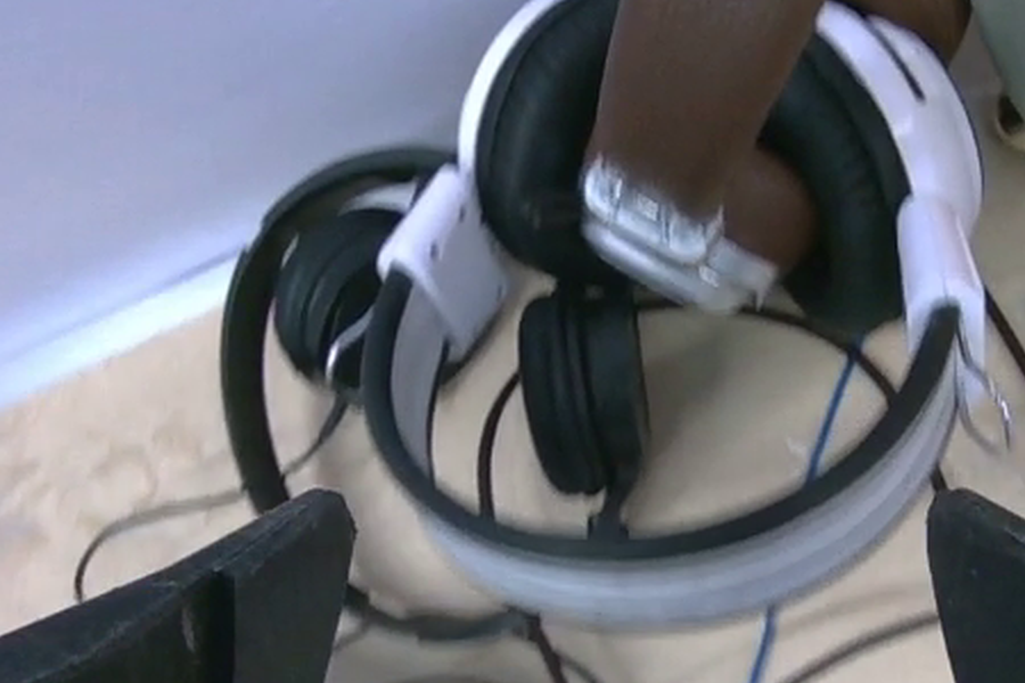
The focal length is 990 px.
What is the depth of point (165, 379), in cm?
38.7
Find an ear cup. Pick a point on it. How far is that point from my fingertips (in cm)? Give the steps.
Where the fingertips would meet: at (636, 511), depth ≈ 15.0 cm
Ear cup: at (584, 395), depth ≈ 28.6 cm
Forward = object depth - fingertip depth = 28.6 - 15.0 = 13.6 cm
Right of the fingertips ≈ -1.7 cm
Down from the fingertips ≈ -2.0 cm
Straight-line distance = √(forward² + right² + down²) = √(13.6² + (-1.7)² + (-2.0)²) = 13.9 cm
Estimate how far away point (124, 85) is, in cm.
30.4
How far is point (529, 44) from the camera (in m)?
0.283
